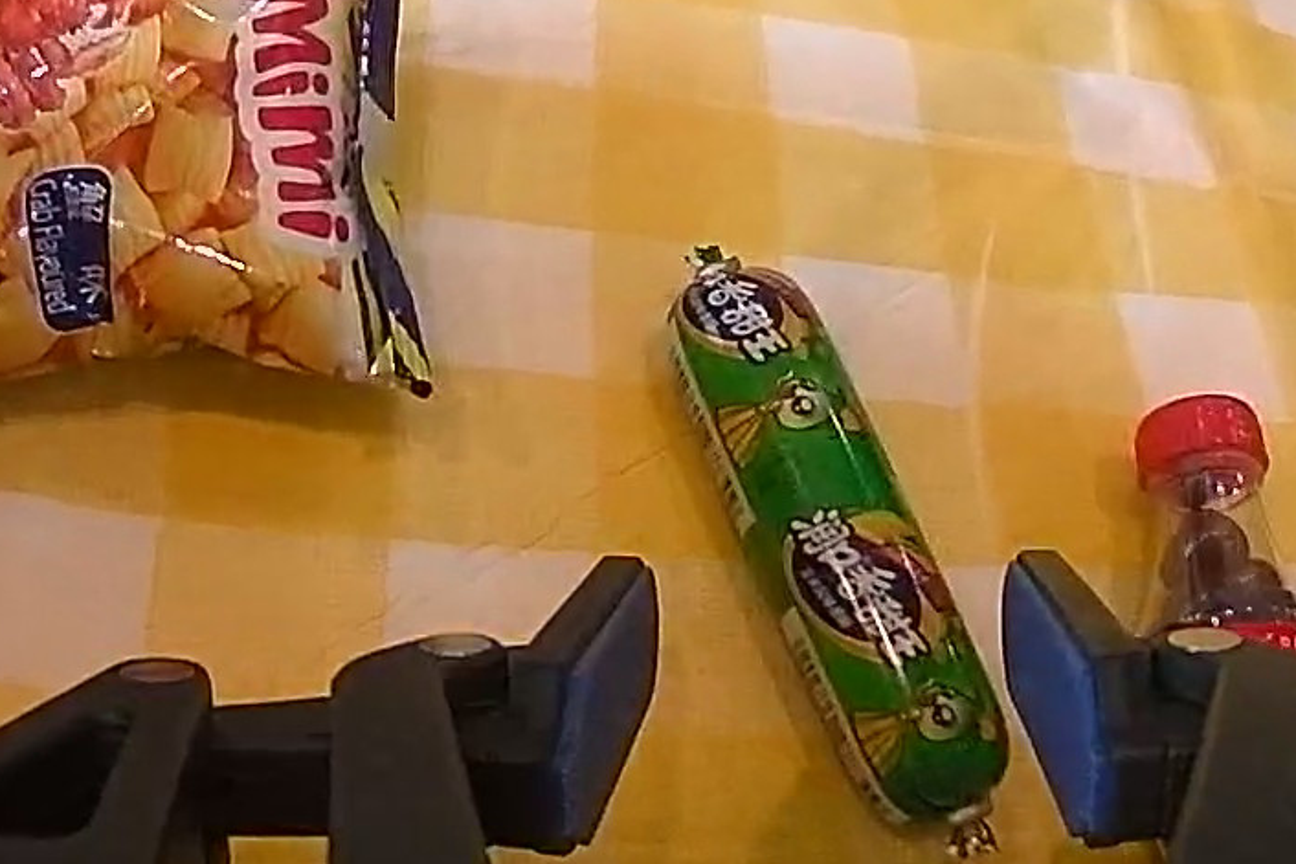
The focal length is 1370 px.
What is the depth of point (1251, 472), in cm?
20.3
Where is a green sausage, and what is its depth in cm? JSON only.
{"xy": [836, 547], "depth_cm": 17.4}
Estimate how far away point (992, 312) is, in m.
0.231
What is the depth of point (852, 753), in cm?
16.7
